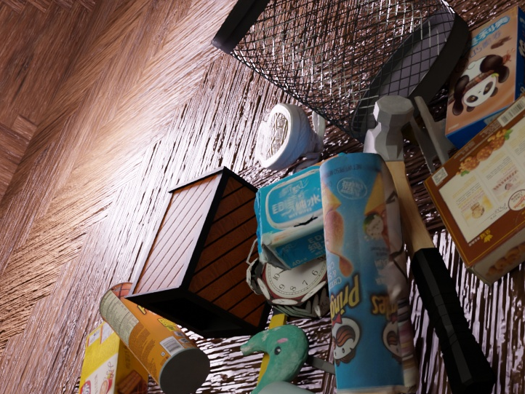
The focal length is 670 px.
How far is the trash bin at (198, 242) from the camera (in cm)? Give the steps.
Edge pixels: (219, 169), (219, 338)
Physical span ≈ 22.8 cm
Span in pixels = 338 - 169 = 169 px
Distance = focal length * physical span / span in pixels = 670 * 22.8 / 169 = 90.4 cm
